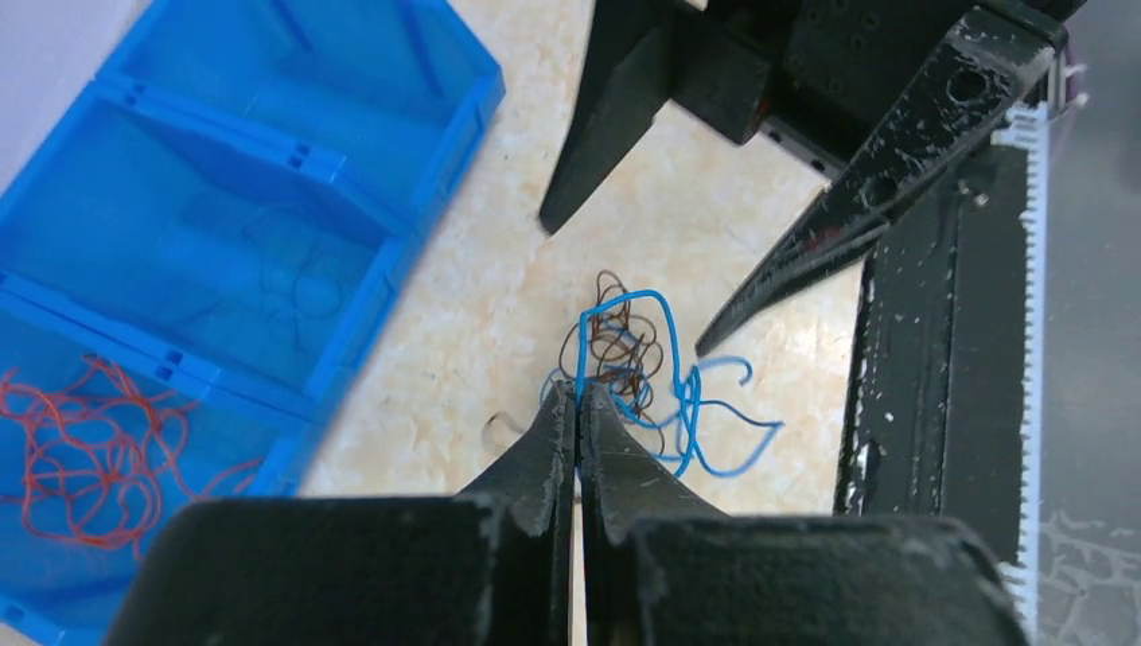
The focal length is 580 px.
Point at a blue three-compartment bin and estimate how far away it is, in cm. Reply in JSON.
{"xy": [228, 195], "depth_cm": 49.4}
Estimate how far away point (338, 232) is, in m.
0.47
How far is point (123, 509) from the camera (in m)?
0.42
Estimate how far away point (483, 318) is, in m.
0.46
